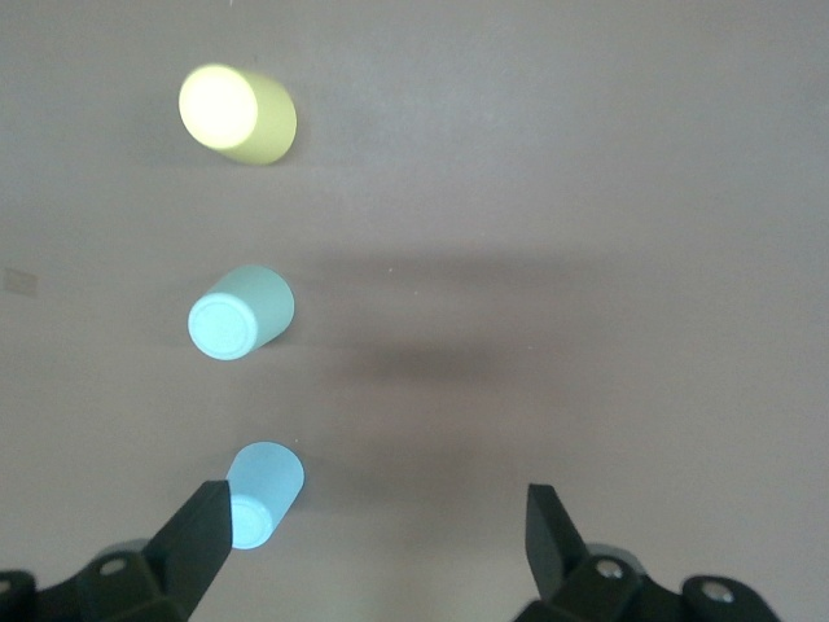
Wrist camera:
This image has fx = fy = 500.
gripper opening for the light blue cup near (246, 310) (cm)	6.4
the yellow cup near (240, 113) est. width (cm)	6.2
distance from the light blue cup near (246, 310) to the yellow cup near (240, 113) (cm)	14.6
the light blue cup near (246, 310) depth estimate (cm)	39.4
